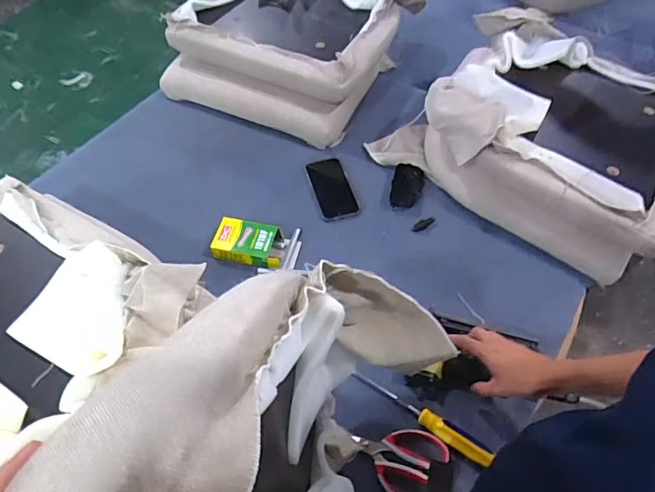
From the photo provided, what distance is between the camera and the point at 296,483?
0.574 meters

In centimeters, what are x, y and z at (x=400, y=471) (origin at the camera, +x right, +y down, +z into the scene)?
(10.4, 31.9, 66.2)

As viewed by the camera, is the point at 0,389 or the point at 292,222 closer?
the point at 0,389

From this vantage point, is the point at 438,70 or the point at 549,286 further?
the point at 438,70

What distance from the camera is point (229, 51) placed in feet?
3.435

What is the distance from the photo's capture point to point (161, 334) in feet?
2.079

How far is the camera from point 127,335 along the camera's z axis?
0.626m

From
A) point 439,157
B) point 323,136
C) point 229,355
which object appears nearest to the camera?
point 229,355

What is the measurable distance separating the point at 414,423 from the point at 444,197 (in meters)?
0.455

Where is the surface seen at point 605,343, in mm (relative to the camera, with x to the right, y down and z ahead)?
(917, 323, 1584)

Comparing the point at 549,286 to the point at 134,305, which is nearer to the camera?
the point at 134,305

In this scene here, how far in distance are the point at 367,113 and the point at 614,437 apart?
0.901 m

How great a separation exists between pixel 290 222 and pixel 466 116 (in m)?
0.372

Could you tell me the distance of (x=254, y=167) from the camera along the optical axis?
1.030 meters

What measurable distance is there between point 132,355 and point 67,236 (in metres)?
0.265

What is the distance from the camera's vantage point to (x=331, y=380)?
1.840ft

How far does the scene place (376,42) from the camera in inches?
41.93

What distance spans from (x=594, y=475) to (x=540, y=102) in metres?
0.778

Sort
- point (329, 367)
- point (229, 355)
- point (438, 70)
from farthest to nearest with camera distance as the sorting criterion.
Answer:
1. point (438, 70)
2. point (329, 367)
3. point (229, 355)

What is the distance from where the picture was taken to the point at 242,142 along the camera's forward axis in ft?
3.491

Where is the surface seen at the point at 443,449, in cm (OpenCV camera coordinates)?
(16.7, 29.4, 67.5)

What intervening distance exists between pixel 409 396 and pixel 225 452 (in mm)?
561

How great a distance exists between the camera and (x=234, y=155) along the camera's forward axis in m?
1.047
